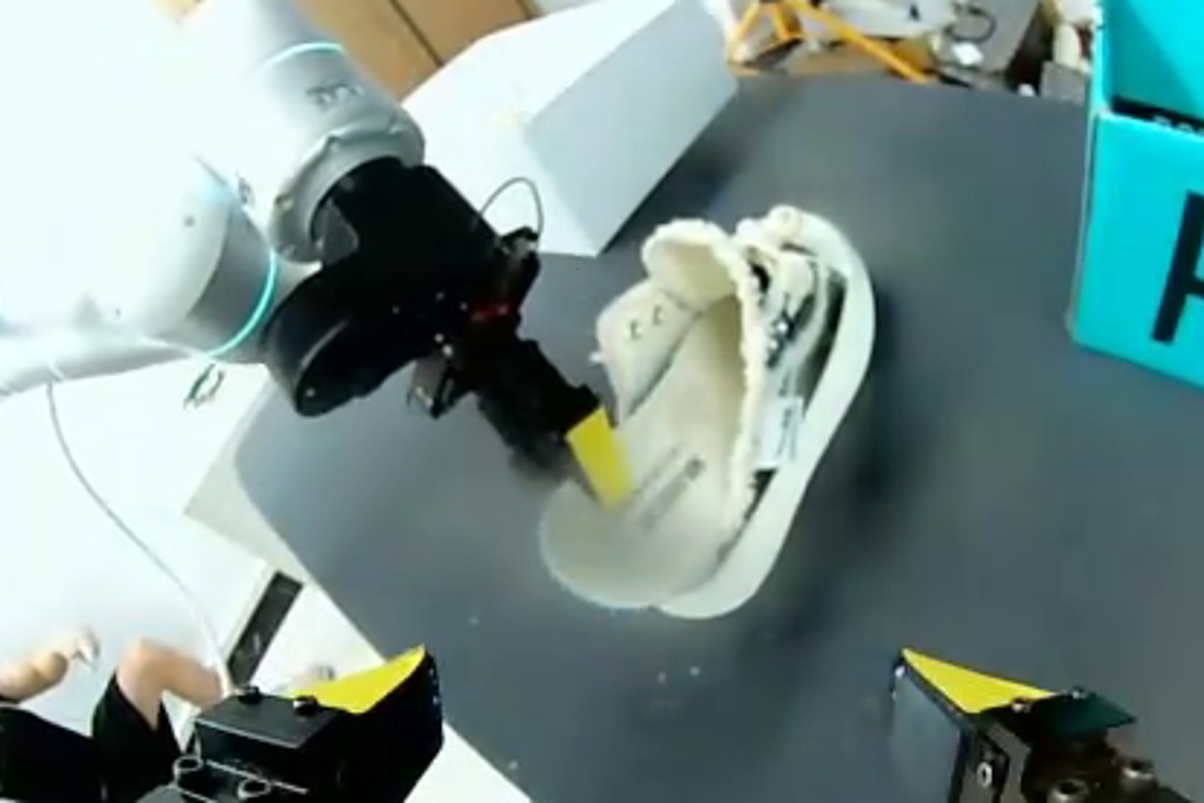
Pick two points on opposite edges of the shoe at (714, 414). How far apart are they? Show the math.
True span ≈ 12.4 cm
Opposite edges: (597, 358), (817, 463)
Span in the image = √((817 − 597)² + (463 − 358)²) = 244 px
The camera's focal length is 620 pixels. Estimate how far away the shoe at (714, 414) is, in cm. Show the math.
Depth = focal length × true span ÷ span in the image = 620 × 12.4 ÷ 244 = 31.5 cm
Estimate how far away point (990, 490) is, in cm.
28.6
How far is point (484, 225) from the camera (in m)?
0.250
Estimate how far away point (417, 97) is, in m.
0.666
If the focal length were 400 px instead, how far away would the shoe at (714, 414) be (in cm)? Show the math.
Depth = focal length × true span ÷ span in the image = 400 × 12.4 ÷ 244 = 20.3 cm
